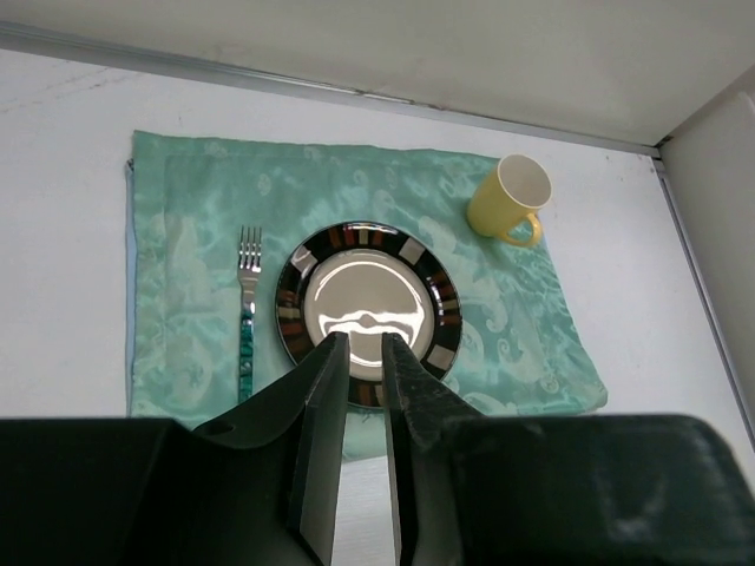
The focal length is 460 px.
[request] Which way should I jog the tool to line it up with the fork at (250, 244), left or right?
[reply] left
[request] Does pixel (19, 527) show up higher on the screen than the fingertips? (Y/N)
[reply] N
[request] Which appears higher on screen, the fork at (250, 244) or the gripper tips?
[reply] the fork at (250, 244)
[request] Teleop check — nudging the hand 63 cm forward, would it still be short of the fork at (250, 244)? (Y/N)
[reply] N
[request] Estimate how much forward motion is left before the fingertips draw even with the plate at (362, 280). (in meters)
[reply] 0.276 m
